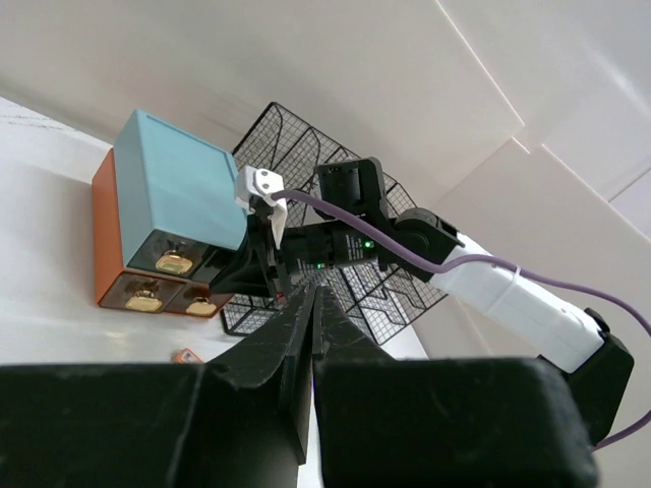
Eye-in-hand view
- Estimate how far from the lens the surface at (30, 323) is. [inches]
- ~16.2 in
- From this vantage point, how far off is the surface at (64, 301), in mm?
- ~453 mm
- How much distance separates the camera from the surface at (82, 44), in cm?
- ~59.3 cm
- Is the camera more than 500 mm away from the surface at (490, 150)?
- yes
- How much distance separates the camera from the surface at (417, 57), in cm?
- ~78.7 cm
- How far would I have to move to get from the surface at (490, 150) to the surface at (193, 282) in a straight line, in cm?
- ~87.9 cm
